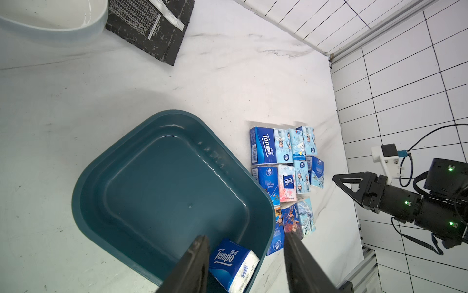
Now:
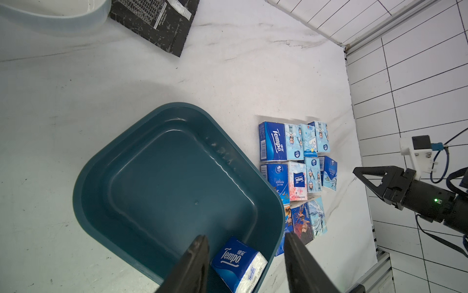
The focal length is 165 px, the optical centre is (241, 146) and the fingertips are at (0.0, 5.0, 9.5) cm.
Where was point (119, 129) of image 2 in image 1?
[114, 136]
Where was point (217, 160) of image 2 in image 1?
[209, 164]
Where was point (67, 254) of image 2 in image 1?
[61, 260]
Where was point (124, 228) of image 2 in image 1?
[120, 232]
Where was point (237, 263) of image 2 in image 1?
[231, 262]
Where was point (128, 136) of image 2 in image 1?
[125, 143]
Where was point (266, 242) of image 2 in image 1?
[258, 241]
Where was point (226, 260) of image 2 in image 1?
[220, 260]
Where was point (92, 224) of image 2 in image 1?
[92, 229]
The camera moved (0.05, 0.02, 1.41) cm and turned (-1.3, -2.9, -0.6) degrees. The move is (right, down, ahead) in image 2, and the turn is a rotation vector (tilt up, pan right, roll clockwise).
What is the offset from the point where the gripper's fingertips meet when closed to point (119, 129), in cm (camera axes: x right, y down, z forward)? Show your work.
In image 1: (114, 136)
Lens distortion: small
Corrected for the turn = (114, 136) rotated by (1.3, 2.9, 0.6) degrees = (127, 131)
Disparity in x = 127 - 119 = 8 px, too small to triangulate
Depth by eye ≈ 21.7 cm
Right of the camera ≈ -16.2 cm
Down from the camera ≈ -2.1 cm
Offset = (right, down, depth) - fingertips = (-16.2, -2.1, 21.7) - (0.0, 5.0, 9.5) = (-16.2, -7.1, 12.2) cm
Between the fingers? no
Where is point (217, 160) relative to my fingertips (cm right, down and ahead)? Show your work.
In image 1: (209, 164)
Lens distortion: small
Corrected for the turn = (209, 164) rotated by (1.3, 2.9, 0.6) degrees = (217, 160)
Disparity in x = 217 - 217 = 0 px, too small to triangulate
Depth by eye ≈ 27.7 cm
Right of the camera ≈ -4.2 cm
Down from the camera ≈ 2.1 cm
Offset = (right, down, depth) - fingertips = (-4.2, 2.1, 27.7) - (0.0, 5.0, 9.5) = (-4.2, -2.9, 18.2) cm
Between the fingers? no
